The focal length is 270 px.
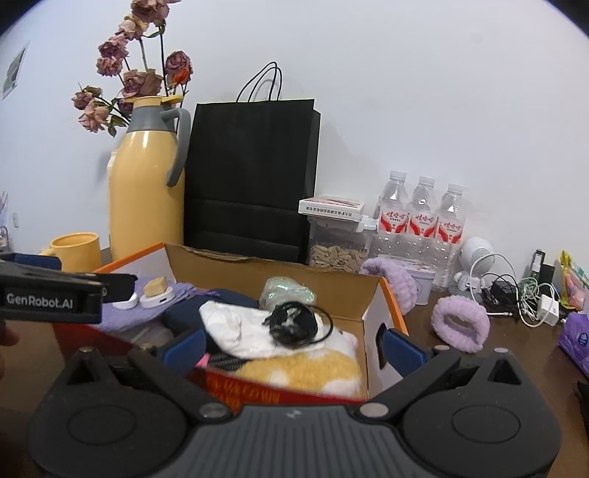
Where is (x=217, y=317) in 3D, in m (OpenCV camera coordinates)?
(-0.067, 0.045, 0.227)

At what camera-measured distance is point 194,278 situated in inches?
15.37

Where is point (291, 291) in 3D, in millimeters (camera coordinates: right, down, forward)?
(-5, 30, 316)

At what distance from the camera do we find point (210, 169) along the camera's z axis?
491 mm

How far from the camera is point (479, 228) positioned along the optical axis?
19.75 inches

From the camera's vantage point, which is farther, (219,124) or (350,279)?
(219,124)

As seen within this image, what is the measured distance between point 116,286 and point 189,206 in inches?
15.81

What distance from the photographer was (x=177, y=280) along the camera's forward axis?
0.397m

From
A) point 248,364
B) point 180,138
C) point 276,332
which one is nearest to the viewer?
point 248,364

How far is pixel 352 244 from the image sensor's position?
0.450m

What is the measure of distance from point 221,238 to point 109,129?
1.180 feet

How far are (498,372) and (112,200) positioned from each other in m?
0.508

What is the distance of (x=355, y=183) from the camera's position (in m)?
0.540

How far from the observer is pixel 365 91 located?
0.474 meters

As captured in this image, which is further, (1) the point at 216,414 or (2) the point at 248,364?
(2) the point at 248,364

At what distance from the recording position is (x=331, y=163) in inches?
21.15

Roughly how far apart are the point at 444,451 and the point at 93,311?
0.148 meters
